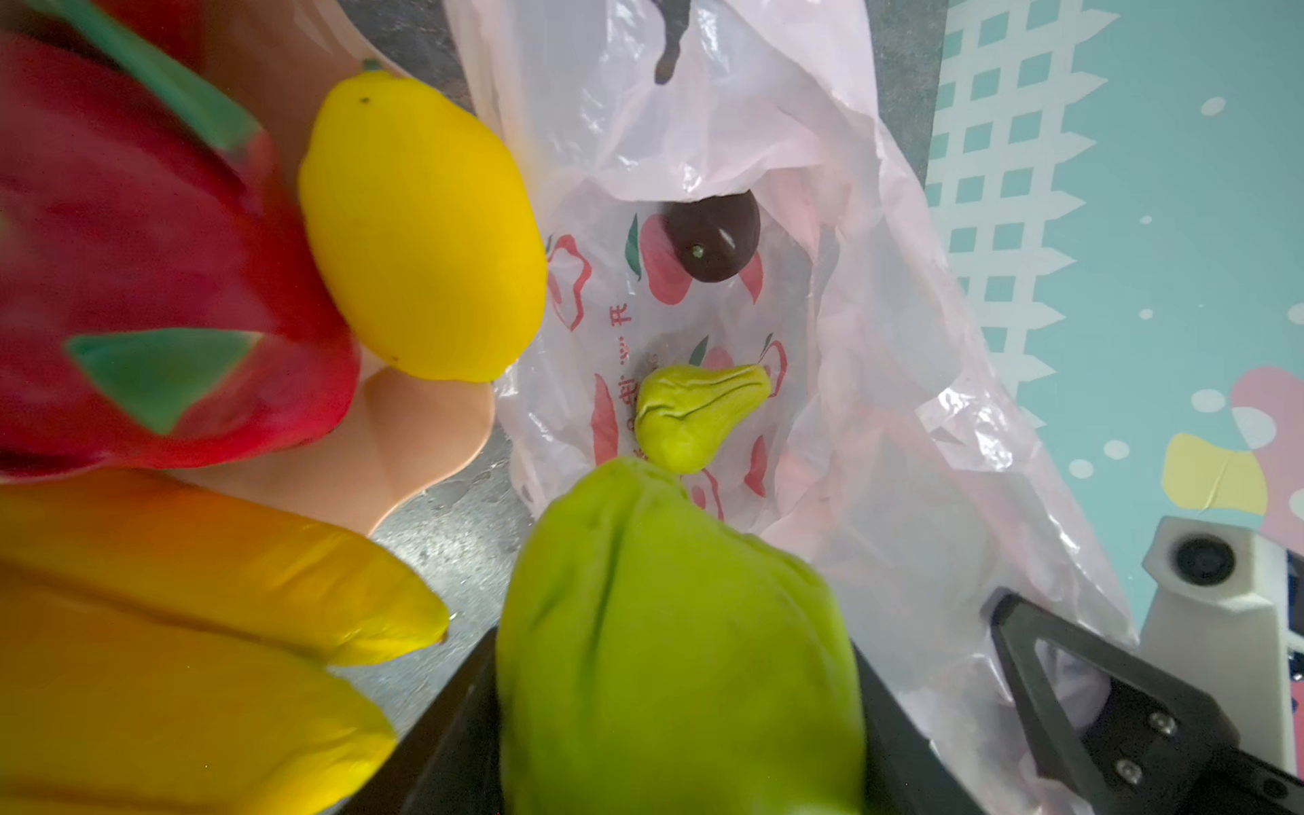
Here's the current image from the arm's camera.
<question>In a 1x2 grid whose cells are indexed by decreasing x, which cell contains the lemon at (x=424, y=239), column 0 or column 1?</question>
<answer>column 1</answer>
<question>Is the red fruit at (x=140, y=282)'s center x pixel coordinate greater than the small green fruit at (x=695, y=413)'s?</question>
<answer>no</answer>
<question>Which way would a fan aimed from the red fruit at (x=140, y=282) at the dark brown fruit at (x=713, y=236) push the air, left or right as seen by the camera?</question>
<answer>right</answer>
<question>To grab the small green fruit at (x=695, y=413) from the side while staying clear of the lemon at (x=424, y=239), approach from its right or left side, camera's view?</question>
<answer>right</answer>
